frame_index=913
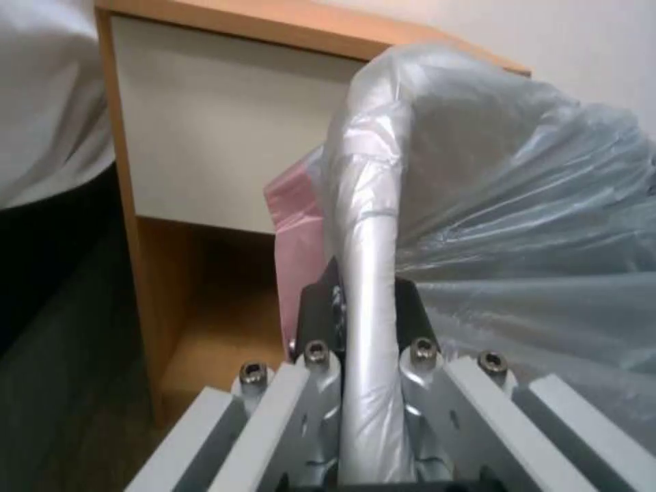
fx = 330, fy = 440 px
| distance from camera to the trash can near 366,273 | 10.9 cm. |
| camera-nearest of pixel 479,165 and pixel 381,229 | Pixel 381,229. |
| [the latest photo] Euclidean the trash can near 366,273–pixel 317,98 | 24.0 cm. |
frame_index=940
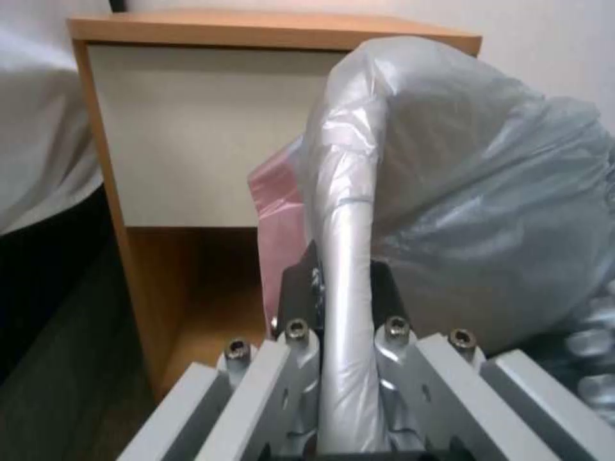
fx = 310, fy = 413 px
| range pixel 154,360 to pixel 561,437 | 49.9 cm. |
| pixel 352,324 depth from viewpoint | 9.7 cm. |
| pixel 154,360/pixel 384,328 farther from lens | Pixel 154,360. |
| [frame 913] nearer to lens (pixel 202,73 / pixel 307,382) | Pixel 307,382. |
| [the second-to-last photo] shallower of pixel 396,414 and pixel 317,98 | Pixel 396,414. |
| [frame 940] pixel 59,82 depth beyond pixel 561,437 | 29.0 cm. |
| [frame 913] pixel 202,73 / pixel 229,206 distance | 10.3 cm. |
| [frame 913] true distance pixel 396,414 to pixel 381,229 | 4.4 cm. |
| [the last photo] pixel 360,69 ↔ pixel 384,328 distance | 8.0 cm. |
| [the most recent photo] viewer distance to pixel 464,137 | 14.4 cm. |
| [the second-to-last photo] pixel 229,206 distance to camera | 36.1 cm. |
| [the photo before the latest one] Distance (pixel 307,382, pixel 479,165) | 11.5 cm. |
